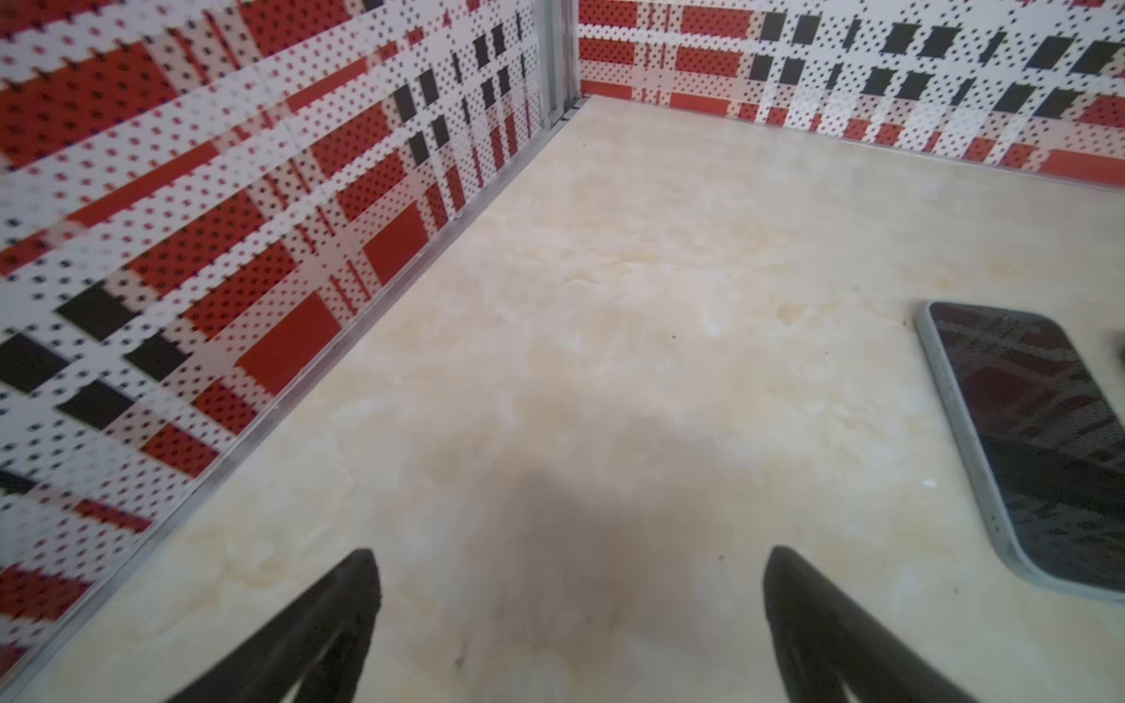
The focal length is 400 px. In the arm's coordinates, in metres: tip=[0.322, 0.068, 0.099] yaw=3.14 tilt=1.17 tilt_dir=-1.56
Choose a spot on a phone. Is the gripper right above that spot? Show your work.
Phone: pixel (1037, 428)
Spot straight below the gripper: (575, 630)
Offset right in the picture ~ 0.231 m
Offset up in the picture ~ 0.073 m
Picture right, in the arm's axes = (cos(yaw), sin(yaw)) = (cos(3.14), sin(3.14)) = (-1.000, 0.002)
Picture up, in the arm's axes = (-sin(yaw), cos(yaw)) = (-0.002, -1.000)
Move = offset right * picture right + offset up * picture up = 0.231 * (-1.000, 0.002) + 0.073 * (-0.002, -1.000) = (-0.231, -0.073) m
Target = tip + move = (0.322, 0.068) + (-0.231, -0.073) = (0.091, -0.005) m
Distance to move = sqrt((-0.231)**2 + (-0.073)**2) = 0.242 m
Lined up (within 0.02 m)? 0.242 >= 0.02, so no
